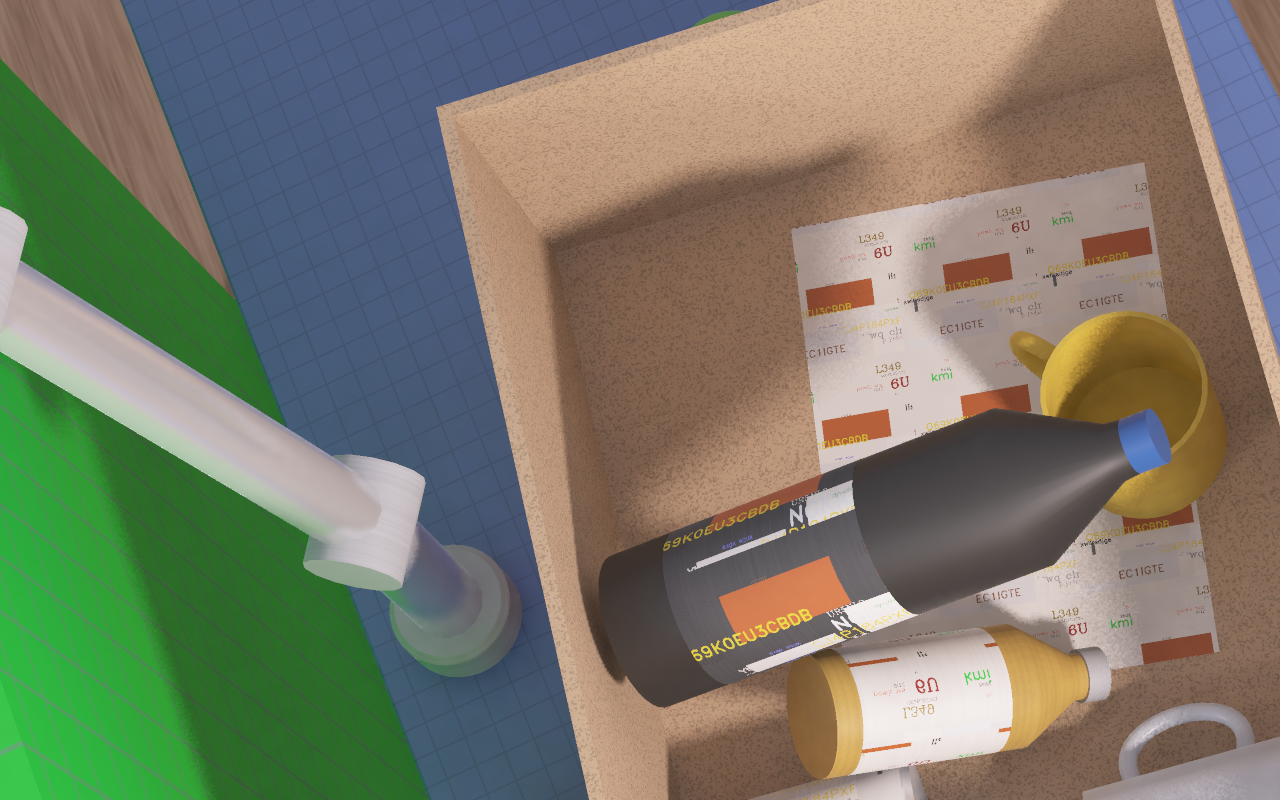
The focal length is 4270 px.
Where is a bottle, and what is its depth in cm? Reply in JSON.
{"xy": [933, 698], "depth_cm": 229.1}
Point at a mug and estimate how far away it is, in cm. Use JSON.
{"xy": [1131, 381], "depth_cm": 242.7}
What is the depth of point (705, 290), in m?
2.51
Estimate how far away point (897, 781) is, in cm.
231.7
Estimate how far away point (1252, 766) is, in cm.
227.4
